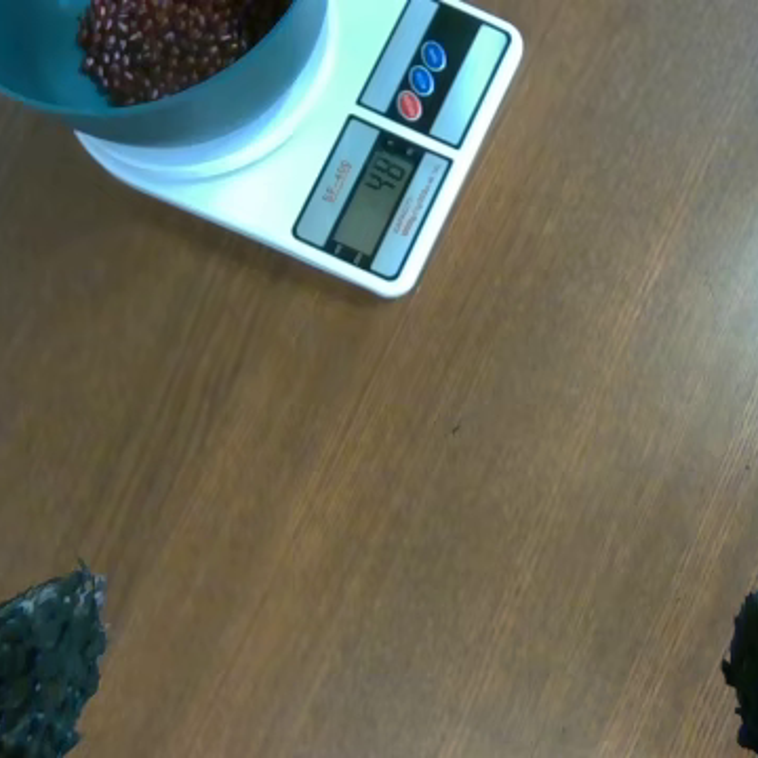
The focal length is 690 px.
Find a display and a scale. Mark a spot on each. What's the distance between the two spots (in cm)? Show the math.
Display: at (388, 175), depth ≈ 33.1 cm
Scale: at (331, 180), depth ≈ 33.0 cm
Gap across the image ≈ 2.8 cm
Depth gap = 33.1 − 33.0 = 0.1 cm
Distance = √(gap across the image² + depth gap²) = √(2.8² + 0.1²) = 2.8 cm
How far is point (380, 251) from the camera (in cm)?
32.7
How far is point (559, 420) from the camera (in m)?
0.33
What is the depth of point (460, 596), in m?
0.32
